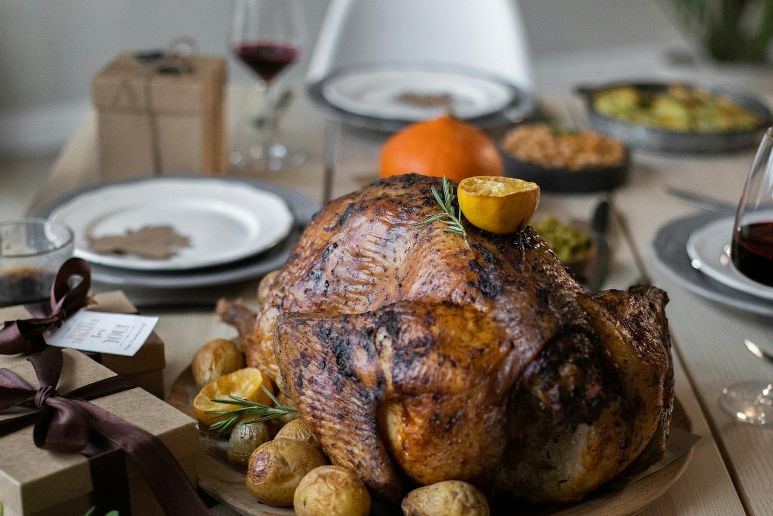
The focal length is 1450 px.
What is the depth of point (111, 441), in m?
1.033
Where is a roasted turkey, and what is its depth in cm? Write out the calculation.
Location: (457, 353)
Edge pixels: (221, 301), (666, 420)
Span in the image = sqrt((666 - 221)**2 + (420 - 301)**2) = 461 px
Actual span ~ 33.8 cm
Depth = focal length * actual span / span in the image = 1450 * 33.8 / 461 = 106.3 cm
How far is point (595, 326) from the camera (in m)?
1.079
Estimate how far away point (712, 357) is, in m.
1.389
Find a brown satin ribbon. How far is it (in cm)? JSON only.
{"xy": [80, 438], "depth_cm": 101.8}
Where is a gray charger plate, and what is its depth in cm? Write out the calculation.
Location: (211, 273)
Edge pixels: (31, 216), (299, 234)
Span in the image = sqrt((299 - 31)**2 + (234 - 216)**2) = 269 px
Actual span ~ 27.3 cm
Depth = focal length * actual span / span in the image = 1450 * 27.3 / 269 = 147.2 cm
